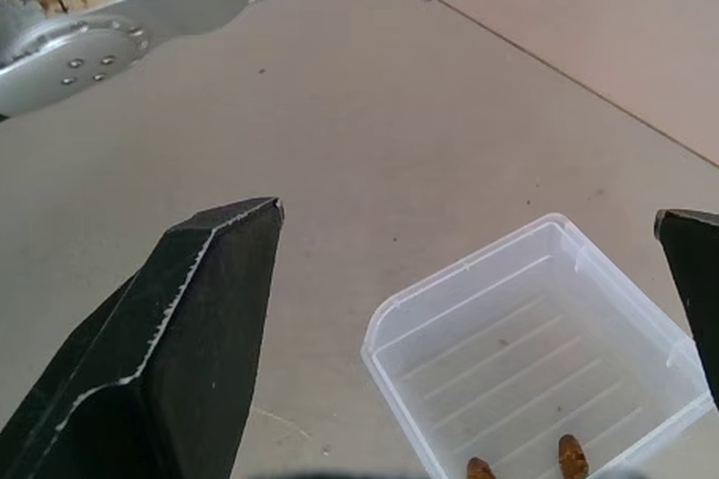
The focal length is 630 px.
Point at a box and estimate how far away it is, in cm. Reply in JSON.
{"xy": [529, 344], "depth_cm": 28.4}
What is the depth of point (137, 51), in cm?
22.9
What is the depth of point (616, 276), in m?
0.282
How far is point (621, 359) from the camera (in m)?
0.275
